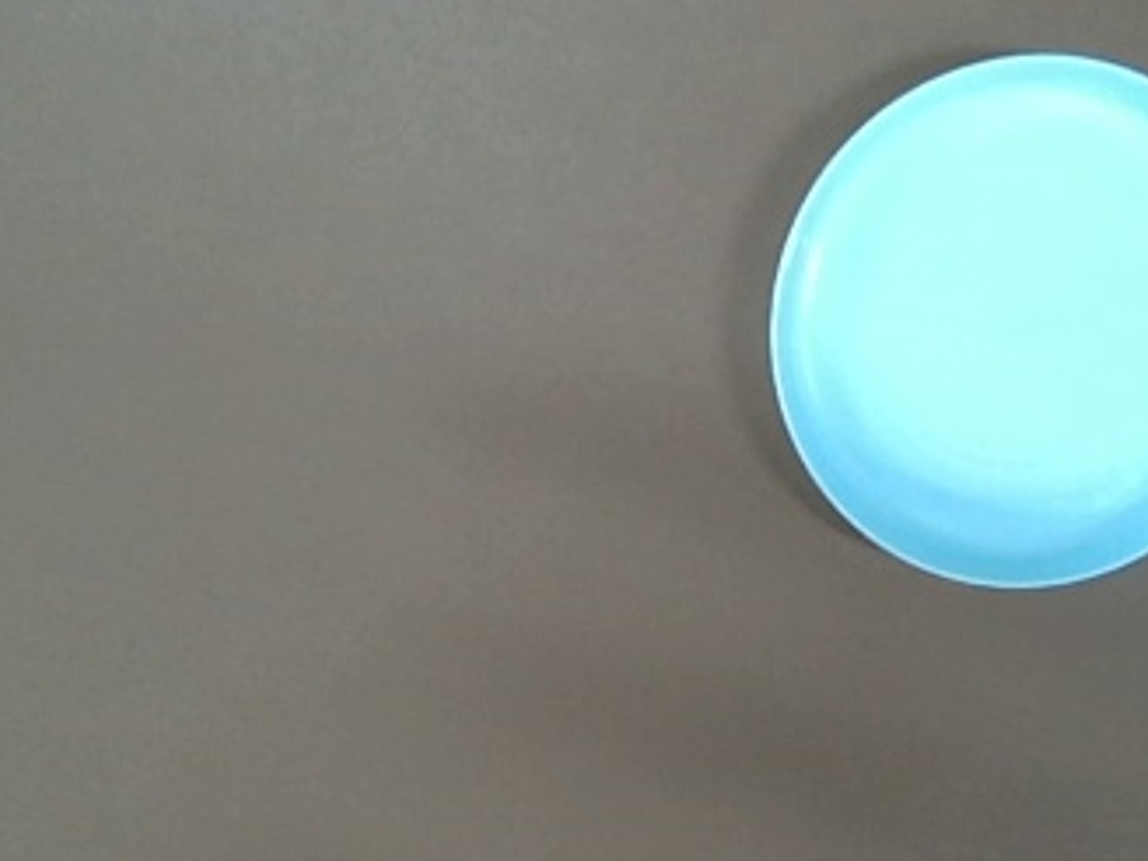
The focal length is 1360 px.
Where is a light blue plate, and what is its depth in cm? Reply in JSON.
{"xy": [1034, 292], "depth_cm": 48.5}
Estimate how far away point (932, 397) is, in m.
0.490
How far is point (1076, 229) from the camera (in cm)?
48.1
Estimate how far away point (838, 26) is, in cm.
46.8
